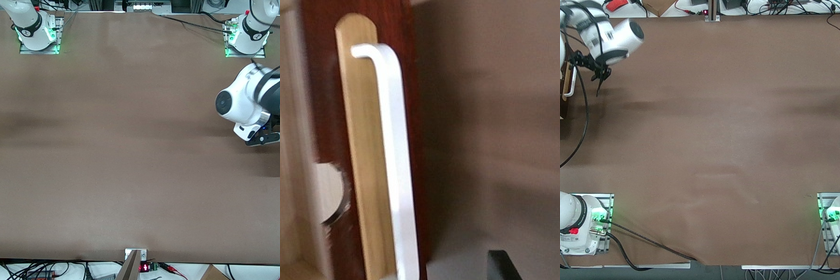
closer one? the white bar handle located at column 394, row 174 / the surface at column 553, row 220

The white bar handle located at column 394, row 174 is closer to the camera.

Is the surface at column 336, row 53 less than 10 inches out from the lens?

Yes

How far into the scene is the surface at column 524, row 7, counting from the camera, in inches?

11.3 inches.

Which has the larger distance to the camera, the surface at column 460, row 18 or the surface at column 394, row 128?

I'd go with the surface at column 460, row 18.

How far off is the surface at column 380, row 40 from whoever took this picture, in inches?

Approximately 9.1 inches.

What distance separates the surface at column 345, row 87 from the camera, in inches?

8.5 inches, roughly.

